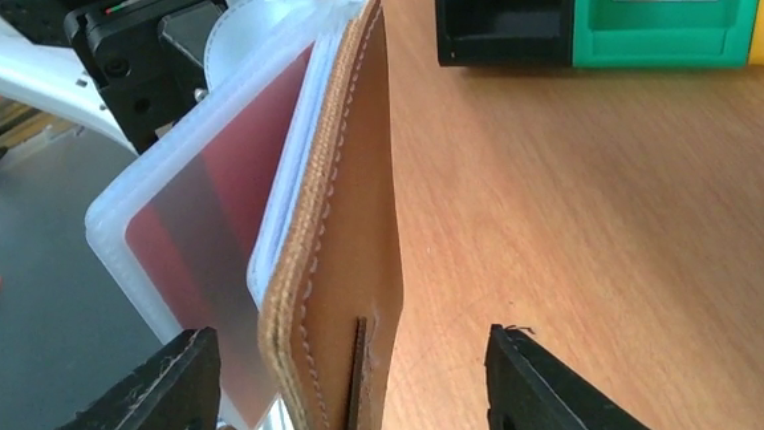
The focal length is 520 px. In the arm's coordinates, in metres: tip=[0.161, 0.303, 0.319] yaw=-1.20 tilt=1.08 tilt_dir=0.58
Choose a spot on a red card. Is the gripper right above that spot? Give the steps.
Red card: at (228, 182)
Spot straight below the gripper: (352, 356)
Error right in the picture ≈ -0.008 m
Error up in the picture ≈ 0.021 m
Picture right, in the arm's axes = (cos(yaw), sin(yaw)) = (cos(-1.20), sin(-1.20)) = (0.362, -0.932)
Picture up, in the arm's axes = (-sin(yaw), cos(yaw)) = (0.932, 0.362)
Move = error right × picture right + error up × picture up = -0.008 × (0.362, -0.932) + 0.021 × (0.932, 0.362) = (0.017, 0.015) m
New position = tip + move = (0.161, 0.303) + (0.017, 0.015) = (0.178, 0.318) m
Length of the move = √(0.017² + 0.015²) = 0.023 m
Lined up (within 0.02 m)? 0.023 ≥ 0.02, so no
